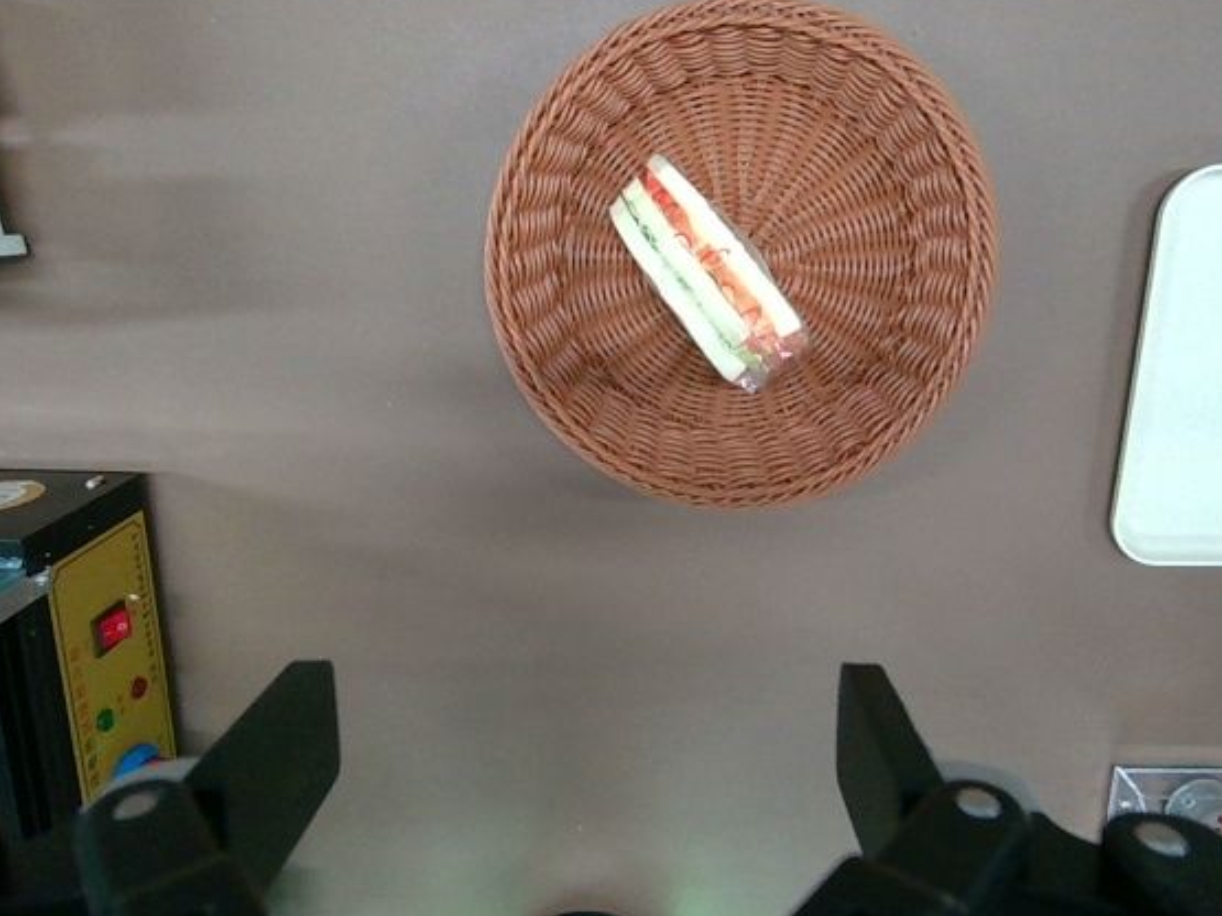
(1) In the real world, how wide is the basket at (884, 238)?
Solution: 29.0cm
